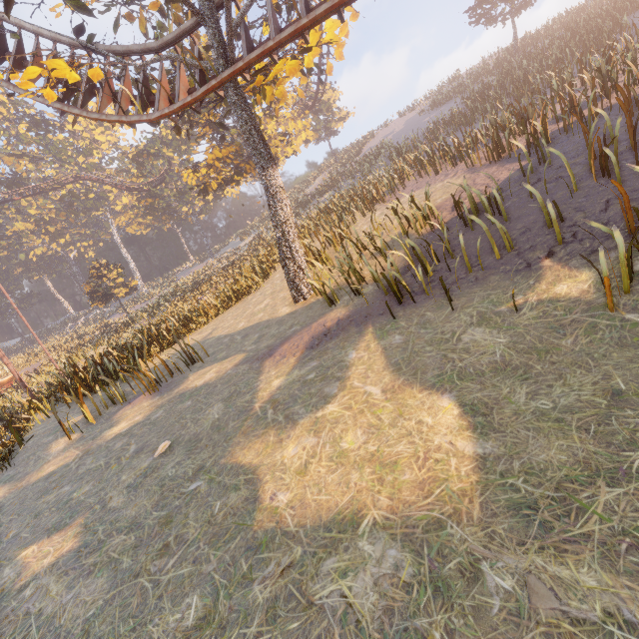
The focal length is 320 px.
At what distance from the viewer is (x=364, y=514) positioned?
291 cm

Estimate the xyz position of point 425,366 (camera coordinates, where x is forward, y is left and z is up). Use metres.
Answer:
(4.68, -1.56, -0.69)

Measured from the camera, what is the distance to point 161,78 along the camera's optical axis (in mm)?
10258

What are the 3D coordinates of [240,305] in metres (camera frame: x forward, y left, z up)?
(15.48, 3.85, 0.70)

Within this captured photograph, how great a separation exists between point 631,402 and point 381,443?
233 centimetres

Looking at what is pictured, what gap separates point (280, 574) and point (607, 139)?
35.9 feet

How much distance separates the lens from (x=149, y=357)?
14.0m

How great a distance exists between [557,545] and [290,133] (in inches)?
1233

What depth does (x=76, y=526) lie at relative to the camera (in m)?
4.52

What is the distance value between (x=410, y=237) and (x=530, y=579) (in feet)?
29.1

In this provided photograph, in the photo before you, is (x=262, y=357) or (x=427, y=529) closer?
(x=427, y=529)

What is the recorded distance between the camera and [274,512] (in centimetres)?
334

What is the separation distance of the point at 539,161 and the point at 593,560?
31.9ft

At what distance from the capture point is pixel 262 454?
171 inches

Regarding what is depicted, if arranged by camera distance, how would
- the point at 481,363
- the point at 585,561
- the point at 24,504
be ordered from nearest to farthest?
the point at 585,561
the point at 481,363
the point at 24,504

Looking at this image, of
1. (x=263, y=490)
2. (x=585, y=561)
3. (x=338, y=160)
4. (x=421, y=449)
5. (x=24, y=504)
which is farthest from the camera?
(x=338, y=160)

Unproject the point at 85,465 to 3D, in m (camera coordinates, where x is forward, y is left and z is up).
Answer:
(6.50, 4.76, -2.97)

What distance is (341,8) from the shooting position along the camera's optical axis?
24.2 ft

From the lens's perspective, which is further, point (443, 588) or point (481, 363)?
point (481, 363)

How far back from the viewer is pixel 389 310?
6254mm

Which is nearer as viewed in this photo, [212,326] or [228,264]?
[212,326]

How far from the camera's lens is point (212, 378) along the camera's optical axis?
8344 mm

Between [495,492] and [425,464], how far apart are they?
0.66 meters
